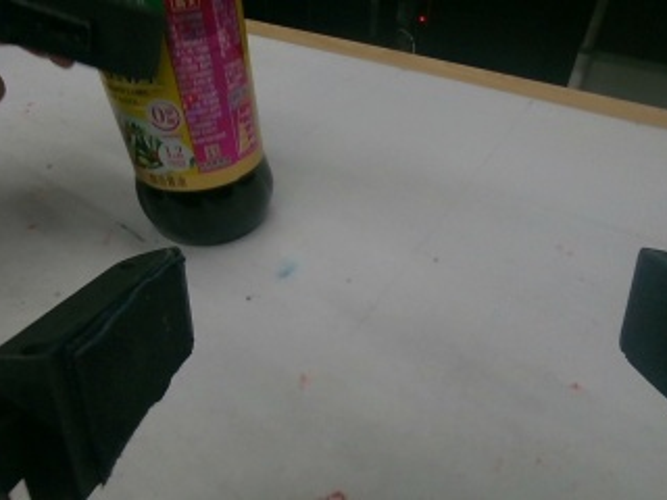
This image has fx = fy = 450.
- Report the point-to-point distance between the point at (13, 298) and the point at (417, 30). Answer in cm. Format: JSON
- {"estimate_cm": 201.7}
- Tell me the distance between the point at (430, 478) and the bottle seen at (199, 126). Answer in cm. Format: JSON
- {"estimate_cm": 15.6}
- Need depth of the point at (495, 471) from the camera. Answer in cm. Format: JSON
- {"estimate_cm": 14.1}
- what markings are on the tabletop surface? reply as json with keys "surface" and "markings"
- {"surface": "white tabletop", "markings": ["blue smudge", "small reddish marks", "dark specks"]}
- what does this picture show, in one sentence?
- a bottle with a colourful label stands on a white tabletop, with dark gripper jaws poking in from the sides.
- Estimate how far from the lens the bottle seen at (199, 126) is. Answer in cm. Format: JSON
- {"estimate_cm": 18.8}
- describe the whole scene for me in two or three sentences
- a whitish, slightly stained table with a light wood-coloured edge fills most of the view, and a dark bottle with a yellow and pink label stands towards the upper left. black gripper jaws come in at the left and right, and another dark object is in front of the bottle at the top left, with a bit of a hand beside it. the background past the table is mostly dark, with a small red light.
